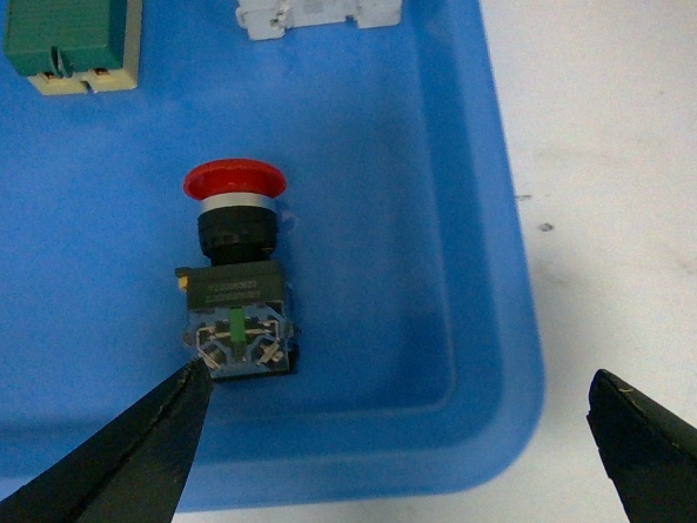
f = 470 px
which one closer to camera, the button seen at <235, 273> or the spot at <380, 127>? button seen at <235, 273>
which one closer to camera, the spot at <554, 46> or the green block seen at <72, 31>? green block seen at <72, 31>
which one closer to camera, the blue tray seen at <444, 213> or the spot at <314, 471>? spot at <314, 471>
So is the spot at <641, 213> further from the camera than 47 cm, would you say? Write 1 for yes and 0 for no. 0
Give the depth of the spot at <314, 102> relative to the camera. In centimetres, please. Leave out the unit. 21.1
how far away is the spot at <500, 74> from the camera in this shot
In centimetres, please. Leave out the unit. 22.0
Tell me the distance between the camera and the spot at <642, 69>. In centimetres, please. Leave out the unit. 22.1
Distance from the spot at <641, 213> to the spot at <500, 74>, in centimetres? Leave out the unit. 8.9
